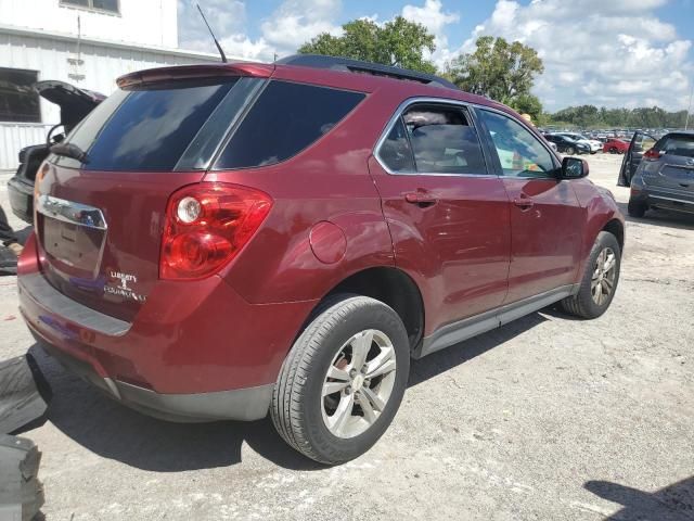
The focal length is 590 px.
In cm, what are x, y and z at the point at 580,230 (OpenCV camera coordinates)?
(177, -23, 445)

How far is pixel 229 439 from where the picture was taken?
2.96 metres

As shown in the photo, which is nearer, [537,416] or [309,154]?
[309,154]

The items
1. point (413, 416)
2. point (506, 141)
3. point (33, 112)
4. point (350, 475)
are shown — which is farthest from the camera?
point (33, 112)

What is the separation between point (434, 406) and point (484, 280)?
789 millimetres

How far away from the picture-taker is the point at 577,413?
11.2 ft

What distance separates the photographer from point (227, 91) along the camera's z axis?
95.7 inches

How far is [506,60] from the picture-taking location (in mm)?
45812

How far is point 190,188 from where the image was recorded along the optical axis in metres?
2.19

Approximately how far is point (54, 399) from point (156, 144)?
171cm

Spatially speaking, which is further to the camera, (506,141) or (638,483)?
(506,141)

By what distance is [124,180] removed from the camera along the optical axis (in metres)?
2.36

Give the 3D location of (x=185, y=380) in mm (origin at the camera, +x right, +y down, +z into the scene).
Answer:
(-607, 452, 2209)

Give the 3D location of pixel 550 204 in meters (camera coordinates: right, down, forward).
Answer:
(1.39, -0.38, 4.01)

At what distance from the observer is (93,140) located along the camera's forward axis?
9.01 ft

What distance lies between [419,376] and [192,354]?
1.98 m

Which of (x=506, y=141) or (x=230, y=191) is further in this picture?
(x=506, y=141)

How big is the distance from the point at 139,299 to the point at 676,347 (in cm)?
407

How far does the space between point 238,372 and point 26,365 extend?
142 centimetres

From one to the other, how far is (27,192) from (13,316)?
1.86m

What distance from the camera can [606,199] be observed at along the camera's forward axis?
487 centimetres

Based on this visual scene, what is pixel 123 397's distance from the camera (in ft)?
7.61

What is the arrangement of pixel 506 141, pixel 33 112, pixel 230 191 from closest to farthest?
pixel 230 191
pixel 506 141
pixel 33 112
